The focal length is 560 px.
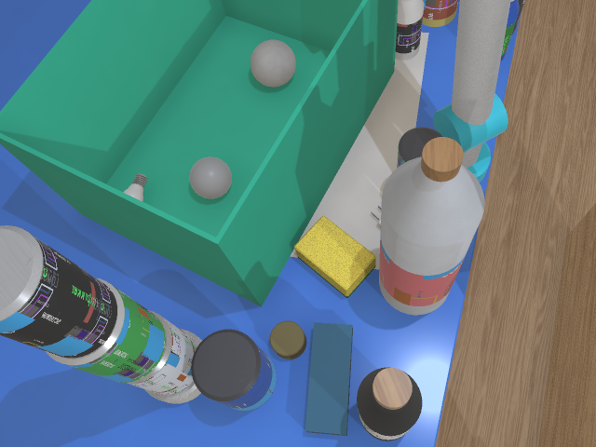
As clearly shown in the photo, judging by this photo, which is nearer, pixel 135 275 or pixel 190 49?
pixel 135 275

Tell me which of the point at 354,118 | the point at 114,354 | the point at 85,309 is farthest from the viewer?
the point at 354,118

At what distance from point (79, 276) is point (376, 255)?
0.409 meters

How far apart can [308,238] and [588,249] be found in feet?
2.937

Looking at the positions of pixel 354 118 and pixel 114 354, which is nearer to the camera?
pixel 114 354

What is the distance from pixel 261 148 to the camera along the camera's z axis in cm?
80.1

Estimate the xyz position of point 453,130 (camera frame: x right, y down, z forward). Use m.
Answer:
(0.177, -0.105, 0.633)

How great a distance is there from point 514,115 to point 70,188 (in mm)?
1415

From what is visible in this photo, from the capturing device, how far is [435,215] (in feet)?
1.476

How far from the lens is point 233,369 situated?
0.573 metres

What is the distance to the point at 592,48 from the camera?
1.747 metres

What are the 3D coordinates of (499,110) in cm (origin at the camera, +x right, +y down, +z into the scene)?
(22.8, -12.8, 63.1)

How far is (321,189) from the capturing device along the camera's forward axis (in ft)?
2.424

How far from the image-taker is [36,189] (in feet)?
2.703

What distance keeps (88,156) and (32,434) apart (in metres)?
0.357

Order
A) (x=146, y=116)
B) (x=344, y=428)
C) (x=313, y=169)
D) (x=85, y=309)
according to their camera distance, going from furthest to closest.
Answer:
(x=146, y=116) → (x=313, y=169) → (x=344, y=428) → (x=85, y=309)

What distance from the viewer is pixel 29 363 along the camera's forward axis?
0.718 m

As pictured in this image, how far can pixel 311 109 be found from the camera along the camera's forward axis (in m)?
0.585

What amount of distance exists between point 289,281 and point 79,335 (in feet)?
1.126

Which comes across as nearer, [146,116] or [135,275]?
[135,275]

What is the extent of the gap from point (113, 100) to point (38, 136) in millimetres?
124

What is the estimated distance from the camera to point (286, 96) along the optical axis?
2.728 feet

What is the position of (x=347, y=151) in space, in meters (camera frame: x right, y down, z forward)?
(0.069, -0.101, 0.778)
